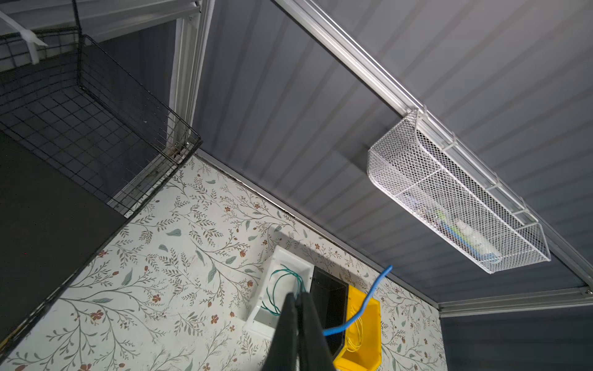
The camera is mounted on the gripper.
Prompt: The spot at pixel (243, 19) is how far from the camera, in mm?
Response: 399mm

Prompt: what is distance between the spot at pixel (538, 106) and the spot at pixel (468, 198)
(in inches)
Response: 7.2in

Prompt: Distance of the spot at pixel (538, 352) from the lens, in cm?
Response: 62.7cm

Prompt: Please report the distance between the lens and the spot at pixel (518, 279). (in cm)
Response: 66.3cm

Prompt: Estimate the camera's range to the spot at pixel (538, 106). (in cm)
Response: 35.5cm

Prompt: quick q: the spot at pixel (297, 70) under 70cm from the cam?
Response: yes

